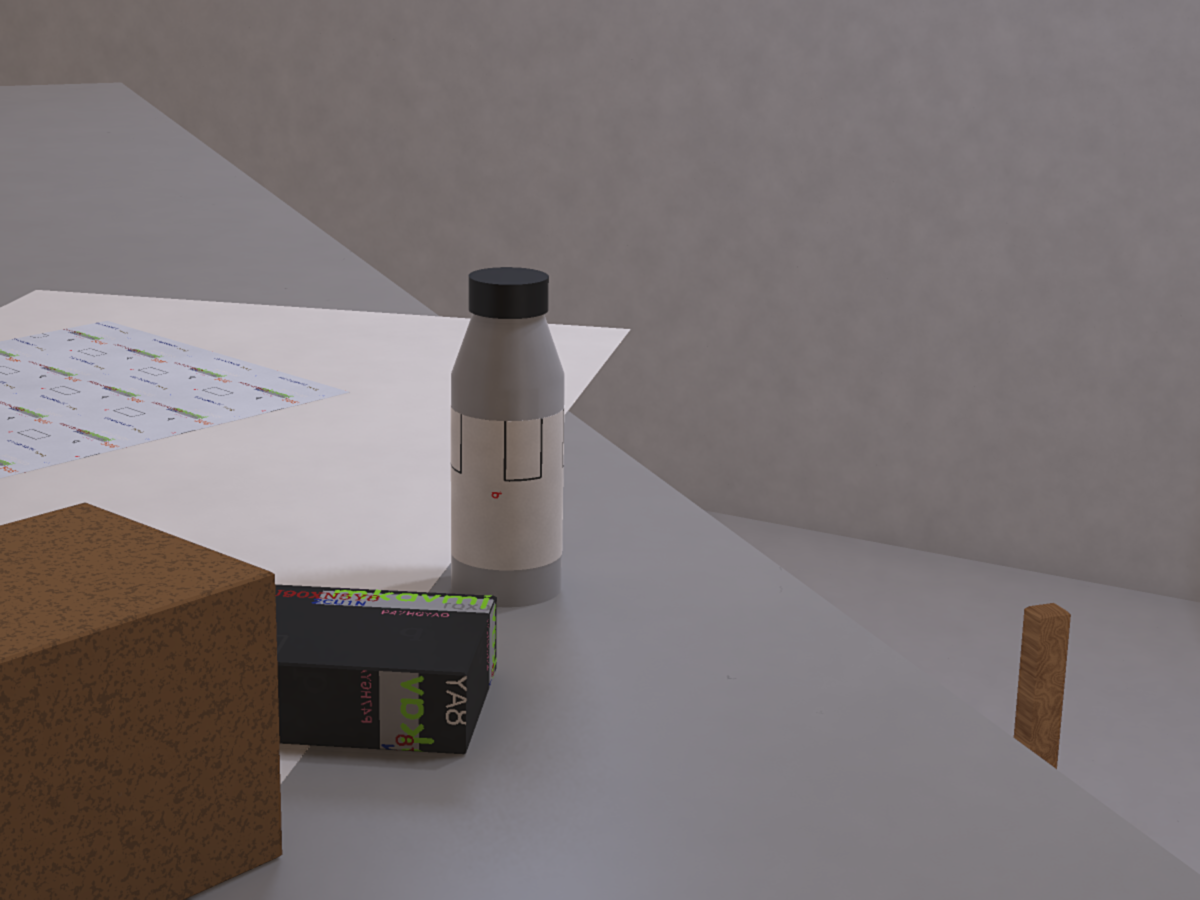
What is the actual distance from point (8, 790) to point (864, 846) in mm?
249

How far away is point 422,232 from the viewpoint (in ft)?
12.658

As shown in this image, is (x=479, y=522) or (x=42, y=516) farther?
(x=479, y=522)

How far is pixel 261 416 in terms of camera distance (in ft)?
3.469

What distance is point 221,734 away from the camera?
597 mm

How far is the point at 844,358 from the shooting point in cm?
352.9

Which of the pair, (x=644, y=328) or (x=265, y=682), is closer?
(x=265, y=682)

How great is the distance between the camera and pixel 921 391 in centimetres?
347.9

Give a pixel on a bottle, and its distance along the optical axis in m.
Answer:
(507, 443), 0.800 m

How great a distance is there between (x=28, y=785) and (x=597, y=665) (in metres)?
0.261

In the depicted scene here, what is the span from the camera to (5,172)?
169.2 centimetres

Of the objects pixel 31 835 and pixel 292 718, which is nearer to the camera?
pixel 31 835

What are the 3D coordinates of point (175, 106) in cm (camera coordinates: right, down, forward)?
(-79.8, -64.6, 405.0)

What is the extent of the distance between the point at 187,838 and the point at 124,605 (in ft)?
0.233

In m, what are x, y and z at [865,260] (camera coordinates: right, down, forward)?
(0.428, -0.305, 3.468)

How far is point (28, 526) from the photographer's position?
2.070 feet

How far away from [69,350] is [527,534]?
1.481 feet

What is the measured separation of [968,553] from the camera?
351.2 cm
